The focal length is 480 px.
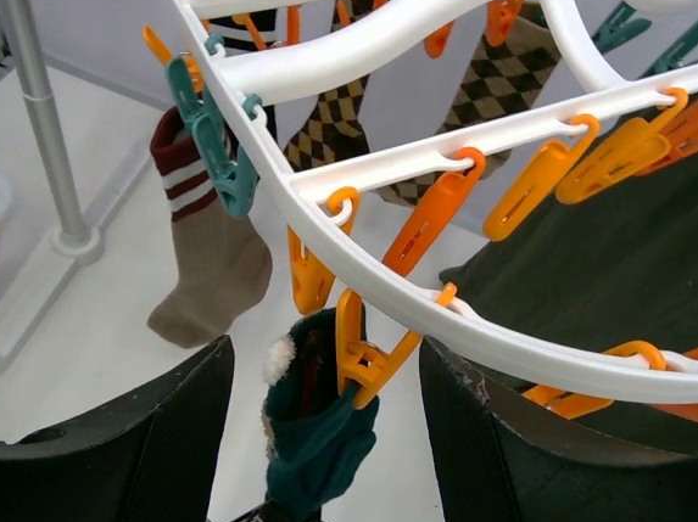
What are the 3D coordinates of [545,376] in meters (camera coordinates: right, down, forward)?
(0.056, 0.033, 0.136)

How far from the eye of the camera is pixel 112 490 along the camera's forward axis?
6.4cm

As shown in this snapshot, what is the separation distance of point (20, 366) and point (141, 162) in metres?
0.321

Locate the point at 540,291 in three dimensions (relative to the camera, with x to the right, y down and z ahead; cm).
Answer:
(21.2, 3.4, 53.3)

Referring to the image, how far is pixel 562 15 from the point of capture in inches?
8.53

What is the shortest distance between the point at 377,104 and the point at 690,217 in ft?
1.495

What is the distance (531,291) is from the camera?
546 millimetres

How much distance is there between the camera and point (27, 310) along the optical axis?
530 mm

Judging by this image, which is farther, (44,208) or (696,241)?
(44,208)

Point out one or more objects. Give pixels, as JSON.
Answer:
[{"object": "striped brown sock", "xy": [208, 256]}, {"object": "orange clip", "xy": [361, 353]}, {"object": "hanger", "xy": [434, 303]}]

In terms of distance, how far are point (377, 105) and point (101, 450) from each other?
709mm

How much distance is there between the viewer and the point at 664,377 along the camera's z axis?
13.5cm

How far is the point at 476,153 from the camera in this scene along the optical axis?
156mm

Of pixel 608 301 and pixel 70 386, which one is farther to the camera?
pixel 70 386

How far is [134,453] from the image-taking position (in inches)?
2.80

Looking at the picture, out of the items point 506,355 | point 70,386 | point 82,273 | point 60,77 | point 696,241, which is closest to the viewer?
point 506,355

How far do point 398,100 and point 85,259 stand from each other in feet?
1.578

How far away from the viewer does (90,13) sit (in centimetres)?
70.4
